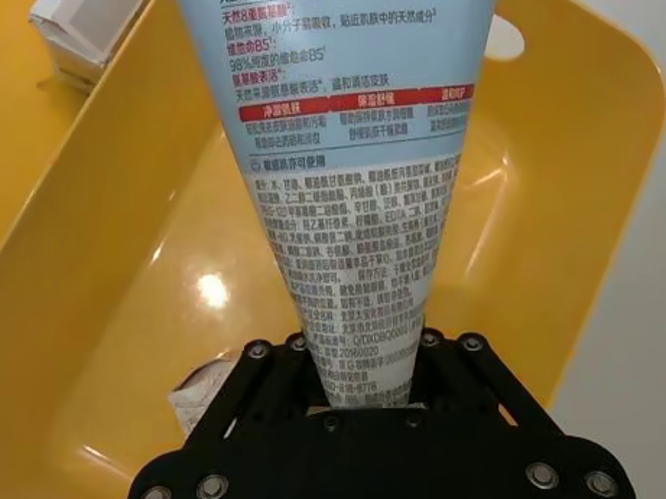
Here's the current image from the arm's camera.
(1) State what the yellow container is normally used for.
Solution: Holding or storing items
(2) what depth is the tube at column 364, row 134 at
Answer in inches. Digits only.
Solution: 4.0
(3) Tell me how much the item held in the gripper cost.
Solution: The photo doesn't show its price, so I can't tell.
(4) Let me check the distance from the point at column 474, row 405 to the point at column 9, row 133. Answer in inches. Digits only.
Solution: 11.3
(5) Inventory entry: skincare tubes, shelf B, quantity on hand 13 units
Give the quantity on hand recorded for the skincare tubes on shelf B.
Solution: The recorded quantity on hand is 13 units.
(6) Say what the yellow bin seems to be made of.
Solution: Smooth, glossy plastic
